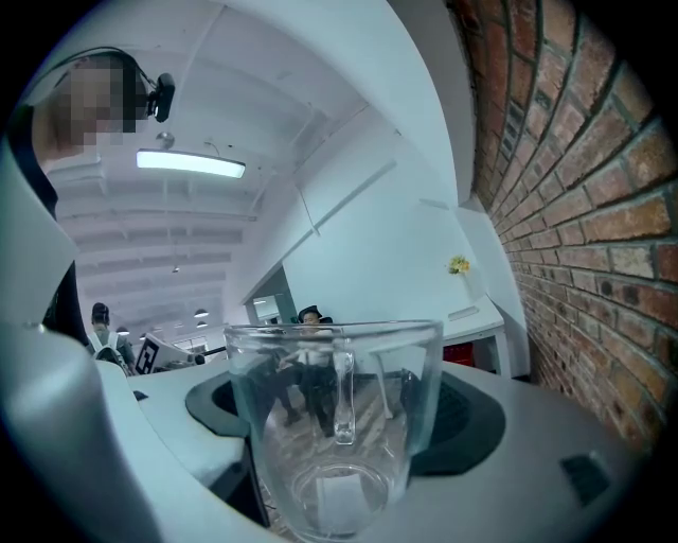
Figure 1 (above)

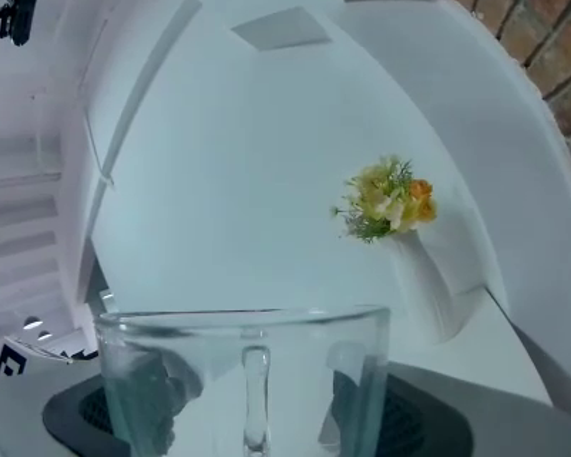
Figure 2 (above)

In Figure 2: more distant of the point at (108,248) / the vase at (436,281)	the point at (108,248)
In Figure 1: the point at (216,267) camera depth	3.95 m
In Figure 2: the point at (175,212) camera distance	0.86 m
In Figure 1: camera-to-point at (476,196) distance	0.82 m
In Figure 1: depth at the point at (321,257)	2.01 m
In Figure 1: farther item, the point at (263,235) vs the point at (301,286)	the point at (263,235)
